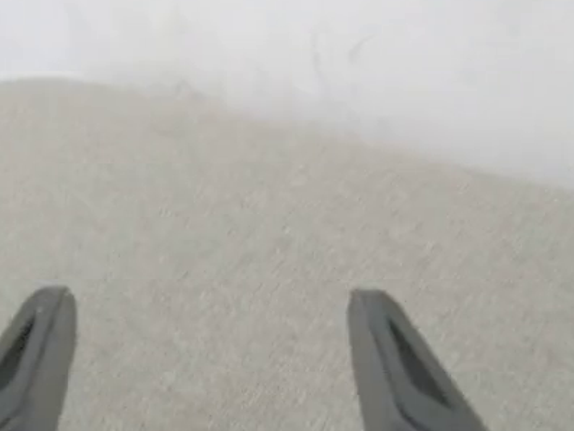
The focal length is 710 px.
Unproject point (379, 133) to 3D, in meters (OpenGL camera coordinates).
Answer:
(0.076, 0.068, -0.611)

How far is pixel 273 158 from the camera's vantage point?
0.46 metres

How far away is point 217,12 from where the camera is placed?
62.5cm

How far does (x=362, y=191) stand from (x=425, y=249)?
66 millimetres

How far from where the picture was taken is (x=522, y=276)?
0.34 meters

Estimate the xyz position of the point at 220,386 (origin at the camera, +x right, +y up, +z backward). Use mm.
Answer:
(-28, -73, -297)

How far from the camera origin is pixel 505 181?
405 millimetres

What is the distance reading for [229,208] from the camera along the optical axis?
412 mm

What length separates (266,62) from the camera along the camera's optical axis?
63.2 centimetres

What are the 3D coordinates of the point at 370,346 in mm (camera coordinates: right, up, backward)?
(11, -18, -98)

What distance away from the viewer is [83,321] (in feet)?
1.13

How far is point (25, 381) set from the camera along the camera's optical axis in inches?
3.35

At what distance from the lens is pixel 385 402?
0.09m

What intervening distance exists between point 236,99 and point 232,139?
7.83 inches

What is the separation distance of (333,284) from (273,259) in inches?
1.49
